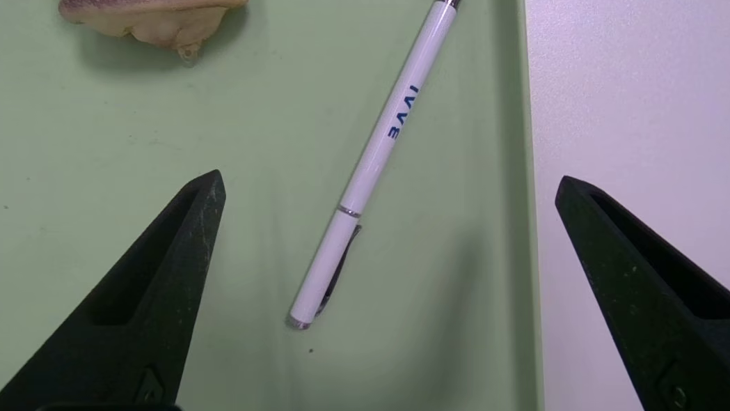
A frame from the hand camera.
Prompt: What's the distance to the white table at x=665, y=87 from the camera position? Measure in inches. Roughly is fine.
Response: About 7 inches.

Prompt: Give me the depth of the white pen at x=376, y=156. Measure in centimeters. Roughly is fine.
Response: About 16 centimeters.

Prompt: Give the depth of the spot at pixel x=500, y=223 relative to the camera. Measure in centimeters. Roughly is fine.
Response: About 17 centimeters.

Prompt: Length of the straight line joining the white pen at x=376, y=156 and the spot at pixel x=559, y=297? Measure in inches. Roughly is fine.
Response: About 4 inches.

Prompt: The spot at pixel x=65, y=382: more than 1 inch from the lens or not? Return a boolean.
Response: True

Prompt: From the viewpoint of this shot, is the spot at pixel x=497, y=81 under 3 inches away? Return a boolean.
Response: False

